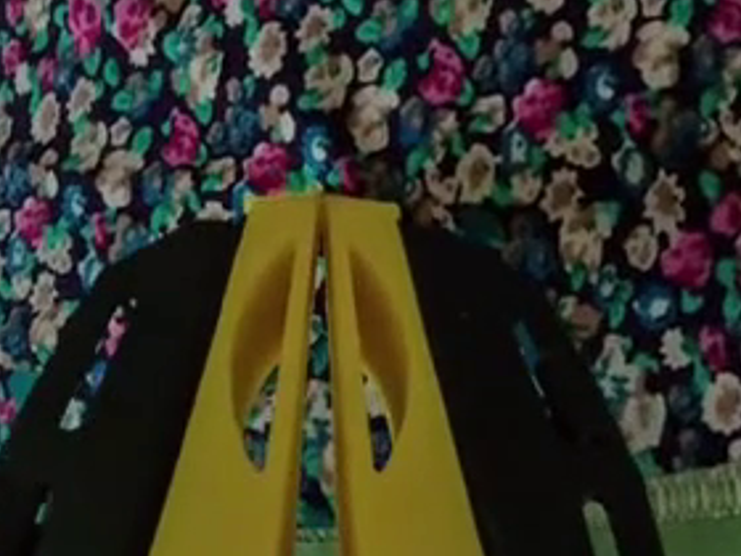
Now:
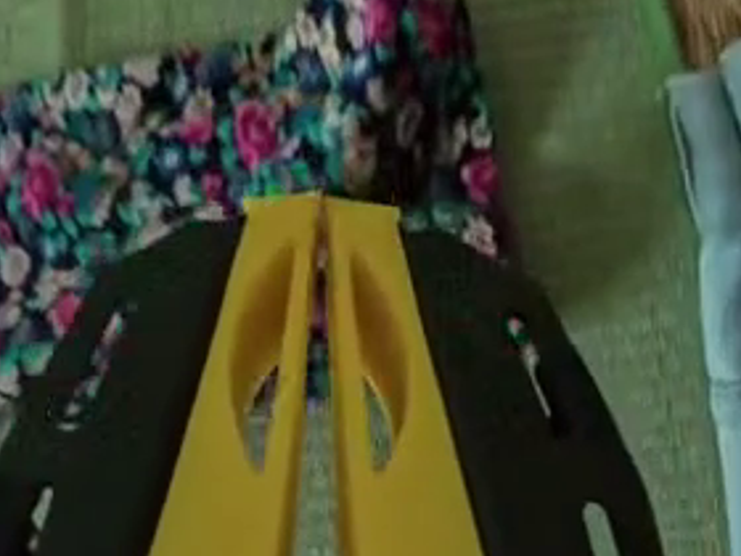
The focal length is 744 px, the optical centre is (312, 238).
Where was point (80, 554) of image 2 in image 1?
on the gripper
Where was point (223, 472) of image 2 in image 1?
moved
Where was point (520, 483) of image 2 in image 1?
on the gripper
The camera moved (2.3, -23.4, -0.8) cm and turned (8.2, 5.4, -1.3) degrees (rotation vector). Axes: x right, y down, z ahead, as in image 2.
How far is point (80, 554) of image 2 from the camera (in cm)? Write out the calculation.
Same point in image 1: it moves with the camera, so can't triangulate
Estimated depth ~ 6.6 cm
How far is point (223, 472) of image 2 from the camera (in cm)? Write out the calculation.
Same point in image 1: it moved, so can't triangulate
Estimated depth ~ 7.5 cm
